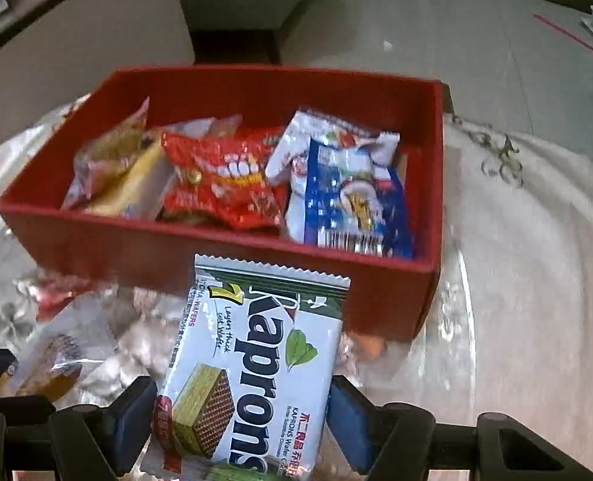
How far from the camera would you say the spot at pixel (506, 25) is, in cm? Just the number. 117.7
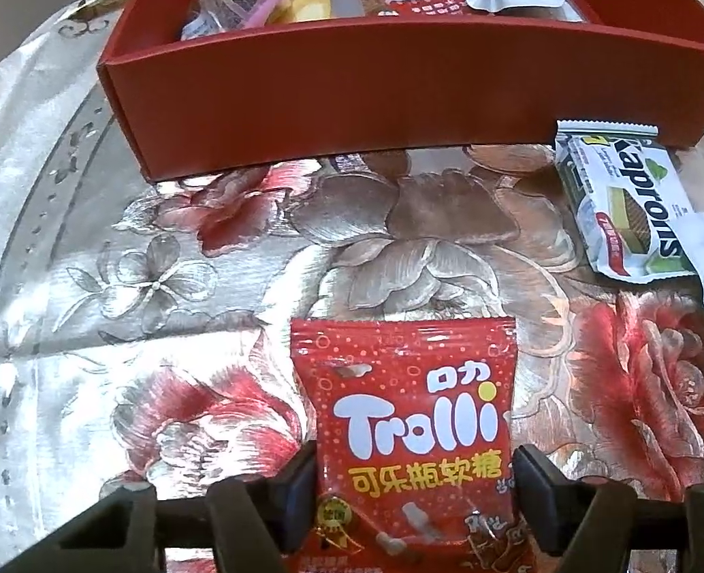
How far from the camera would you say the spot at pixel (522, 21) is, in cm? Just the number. 16.2
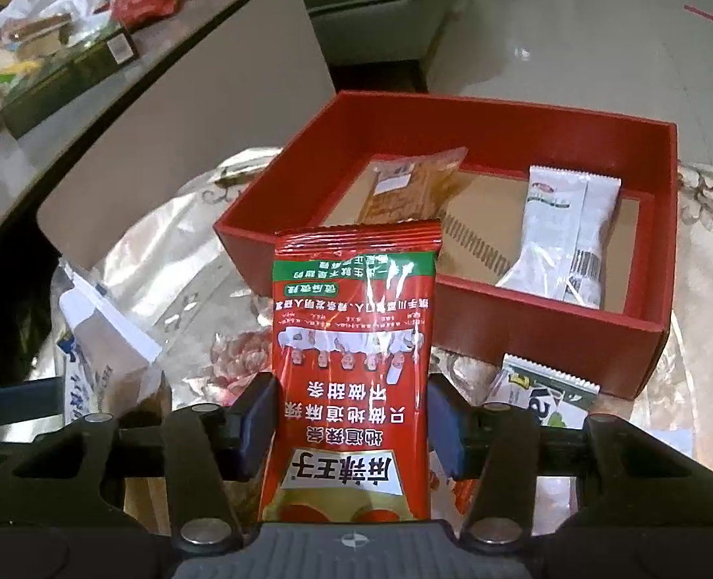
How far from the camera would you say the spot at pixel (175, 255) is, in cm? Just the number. 41.7
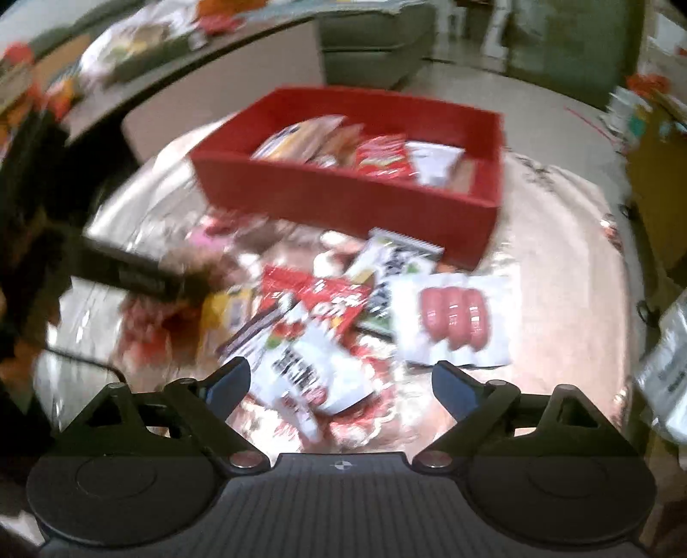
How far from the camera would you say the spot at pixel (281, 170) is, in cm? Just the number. 23.8
